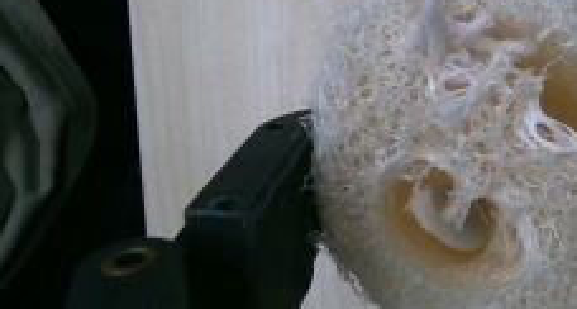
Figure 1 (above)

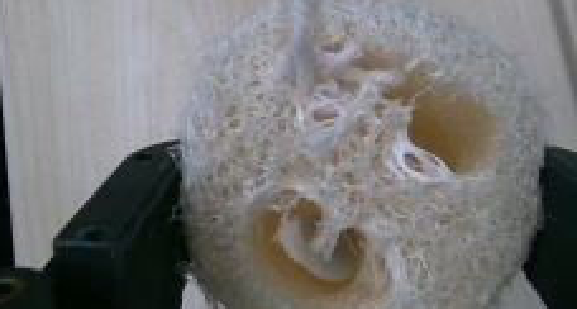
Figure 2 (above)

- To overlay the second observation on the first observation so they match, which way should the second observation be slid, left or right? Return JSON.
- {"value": "right"}
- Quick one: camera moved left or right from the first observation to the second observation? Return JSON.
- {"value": "right"}
